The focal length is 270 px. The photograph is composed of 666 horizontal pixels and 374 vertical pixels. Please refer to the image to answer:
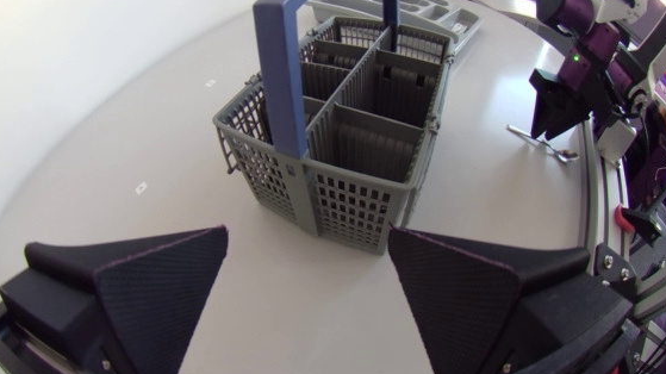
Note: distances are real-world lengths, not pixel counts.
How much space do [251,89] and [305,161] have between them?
99mm

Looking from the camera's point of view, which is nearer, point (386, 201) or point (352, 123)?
point (386, 201)

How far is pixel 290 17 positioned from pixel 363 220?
14.3 centimetres

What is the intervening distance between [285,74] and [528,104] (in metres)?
0.44

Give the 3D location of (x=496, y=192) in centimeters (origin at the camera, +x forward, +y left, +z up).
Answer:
(27.0, -18.8, -1.0)

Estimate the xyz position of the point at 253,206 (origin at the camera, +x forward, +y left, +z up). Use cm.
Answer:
(27.7, 8.4, -2.2)

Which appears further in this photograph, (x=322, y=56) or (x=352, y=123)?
(x=322, y=56)

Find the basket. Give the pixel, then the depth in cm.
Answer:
(347, 119), 21.3 cm

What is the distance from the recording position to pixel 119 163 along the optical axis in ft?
1.07

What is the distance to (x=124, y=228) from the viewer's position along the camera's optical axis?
26.2 cm

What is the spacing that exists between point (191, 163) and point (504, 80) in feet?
1.75

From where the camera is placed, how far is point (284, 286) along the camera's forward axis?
0.23 meters

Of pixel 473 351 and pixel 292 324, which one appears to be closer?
pixel 473 351

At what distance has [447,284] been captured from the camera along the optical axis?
6.6 centimetres

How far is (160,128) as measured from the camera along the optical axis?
0.37 meters

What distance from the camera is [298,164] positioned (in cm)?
16.6

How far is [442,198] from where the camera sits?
0.27 m

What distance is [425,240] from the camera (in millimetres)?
79
